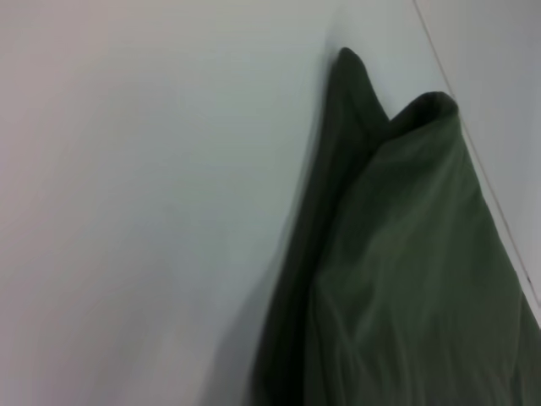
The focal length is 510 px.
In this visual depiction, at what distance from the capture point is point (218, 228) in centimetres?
18.3

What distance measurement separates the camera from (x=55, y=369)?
5.15 inches

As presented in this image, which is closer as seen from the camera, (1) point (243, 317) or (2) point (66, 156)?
(2) point (66, 156)

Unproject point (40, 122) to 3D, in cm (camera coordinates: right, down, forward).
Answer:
(-5.7, -2.2, 13.4)

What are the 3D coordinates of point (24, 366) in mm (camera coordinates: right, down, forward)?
(-58, 39, 125)

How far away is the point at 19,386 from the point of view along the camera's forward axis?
123 millimetres

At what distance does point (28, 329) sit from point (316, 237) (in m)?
0.14

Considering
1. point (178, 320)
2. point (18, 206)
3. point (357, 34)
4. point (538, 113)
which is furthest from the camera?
point (538, 113)

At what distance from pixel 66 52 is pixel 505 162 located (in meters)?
0.48

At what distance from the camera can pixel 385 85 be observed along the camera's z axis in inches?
12.19

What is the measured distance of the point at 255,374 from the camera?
192 millimetres

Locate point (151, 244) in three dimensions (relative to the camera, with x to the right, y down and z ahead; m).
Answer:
(-0.035, 0.012, 0.159)

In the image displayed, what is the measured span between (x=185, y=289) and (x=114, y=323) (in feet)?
0.09

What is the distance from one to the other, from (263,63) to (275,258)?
8.1 cm

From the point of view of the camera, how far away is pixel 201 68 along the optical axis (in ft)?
0.60

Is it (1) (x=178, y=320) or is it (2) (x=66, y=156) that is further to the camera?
(1) (x=178, y=320)

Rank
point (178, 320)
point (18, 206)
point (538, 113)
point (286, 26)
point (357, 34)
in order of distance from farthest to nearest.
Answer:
point (538, 113) → point (357, 34) → point (286, 26) → point (178, 320) → point (18, 206)

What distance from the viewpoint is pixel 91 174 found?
144mm

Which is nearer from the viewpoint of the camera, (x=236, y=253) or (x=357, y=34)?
(x=236, y=253)

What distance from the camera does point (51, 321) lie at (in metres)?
0.13

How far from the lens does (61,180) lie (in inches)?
5.38

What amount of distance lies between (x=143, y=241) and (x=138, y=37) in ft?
0.21

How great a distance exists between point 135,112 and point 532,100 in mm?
638
